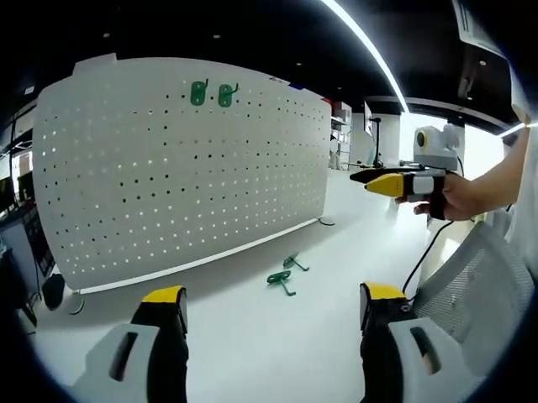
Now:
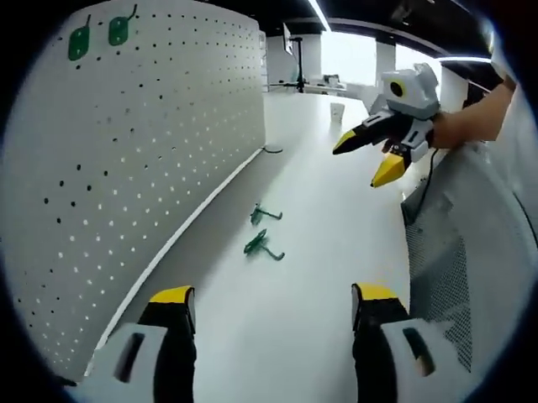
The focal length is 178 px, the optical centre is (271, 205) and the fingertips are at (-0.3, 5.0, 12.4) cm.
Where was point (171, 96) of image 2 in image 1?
[254, 155]
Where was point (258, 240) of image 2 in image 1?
[281, 278]
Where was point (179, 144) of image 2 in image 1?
[251, 192]
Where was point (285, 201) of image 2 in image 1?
[317, 261]
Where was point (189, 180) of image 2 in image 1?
[250, 220]
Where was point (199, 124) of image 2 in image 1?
[270, 183]
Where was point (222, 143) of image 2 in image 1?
[284, 203]
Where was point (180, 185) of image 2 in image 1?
[242, 220]
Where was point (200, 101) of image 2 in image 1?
[274, 165]
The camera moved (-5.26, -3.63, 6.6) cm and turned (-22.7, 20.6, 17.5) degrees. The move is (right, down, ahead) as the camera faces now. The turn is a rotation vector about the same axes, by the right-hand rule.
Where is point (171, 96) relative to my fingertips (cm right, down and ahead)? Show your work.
Same point in image 1: (254, 155)
Lens distortion: too large to triangulate
Estimated depth: about 17.6 cm
Right of the camera: about -13.3 cm
Down from the camera: about -14.5 cm
Offset = (right, down, depth) - fingertips = (-13.3, -14.5, 17.6) - (-0.3, 5.0, 12.4) = (-13.0, -19.5, 5.2) cm
Between the fingers? no
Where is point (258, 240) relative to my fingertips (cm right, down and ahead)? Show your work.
Same point in image 1: (281, 278)
Lens distortion: too large to triangulate
Estimated depth: about 24.0 cm
Right of the camera: about -1.8 cm
Down from the camera: about 4.9 cm
Offset = (right, down, depth) - fingertips = (-1.8, 4.9, 24.0) - (-0.3, 5.0, 12.4) = (-1.5, -0.1, 11.6) cm
Between the fingers? no
